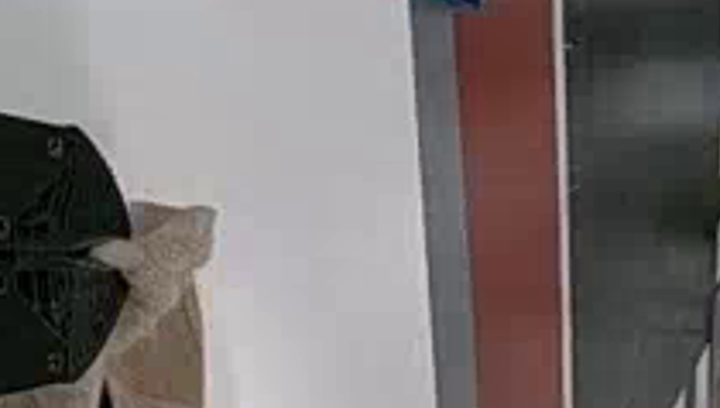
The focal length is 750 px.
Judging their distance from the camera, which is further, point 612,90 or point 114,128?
point 612,90

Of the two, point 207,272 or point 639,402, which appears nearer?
point 207,272

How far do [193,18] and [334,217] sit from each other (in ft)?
0.548

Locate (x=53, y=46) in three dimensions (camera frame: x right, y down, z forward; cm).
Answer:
(-14.3, -7.3, 35.6)

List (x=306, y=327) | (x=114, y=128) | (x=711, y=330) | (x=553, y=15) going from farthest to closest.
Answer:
(x=711, y=330), (x=553, y=15), (x=306, y=327), (x=114, y=128)

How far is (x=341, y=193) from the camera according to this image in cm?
52.5

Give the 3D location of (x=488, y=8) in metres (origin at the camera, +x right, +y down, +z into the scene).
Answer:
(0.426, -0.641, 2.484)

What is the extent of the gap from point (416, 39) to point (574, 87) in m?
1.331

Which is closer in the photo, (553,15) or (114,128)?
(114,128)

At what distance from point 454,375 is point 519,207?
72.8cm

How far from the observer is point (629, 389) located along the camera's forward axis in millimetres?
4225

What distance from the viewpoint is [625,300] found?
13.371ft

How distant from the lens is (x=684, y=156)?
5048mm

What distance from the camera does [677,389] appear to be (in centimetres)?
527.8

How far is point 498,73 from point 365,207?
2128 millimetres

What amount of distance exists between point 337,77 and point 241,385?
0.709 ft

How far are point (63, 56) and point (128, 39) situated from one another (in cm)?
3.8

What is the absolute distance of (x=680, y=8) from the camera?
4726 millimetres

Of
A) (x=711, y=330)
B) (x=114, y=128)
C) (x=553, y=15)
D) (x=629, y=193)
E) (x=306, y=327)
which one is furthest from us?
(x=711, y=330)

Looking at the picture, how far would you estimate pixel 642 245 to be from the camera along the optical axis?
4.284 m

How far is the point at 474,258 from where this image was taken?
2485 mm

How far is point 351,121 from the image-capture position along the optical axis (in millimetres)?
532

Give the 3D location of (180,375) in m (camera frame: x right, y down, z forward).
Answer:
(-0.093, 0.089, 0.382)
